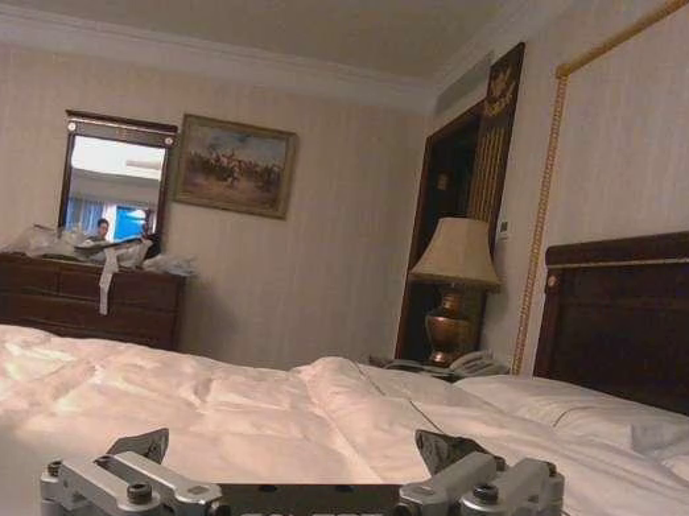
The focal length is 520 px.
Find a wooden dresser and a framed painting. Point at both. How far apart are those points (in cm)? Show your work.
Wooden dresser: at (50, 296), depth ≈ 317.4 cm
Framed painting: at (235, 165), depth ≈ 371.5 cm
Offset across the image ≈ 146.6 cm
Depth offset = 371.5 − 317.4 = 54.1 cm
Total distance = √(offset across the image² + depth offset²) = √(146.6² + 54.1²) = 156.3 cm
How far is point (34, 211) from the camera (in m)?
3.618
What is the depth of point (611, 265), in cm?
174.8
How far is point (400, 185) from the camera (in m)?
3.849
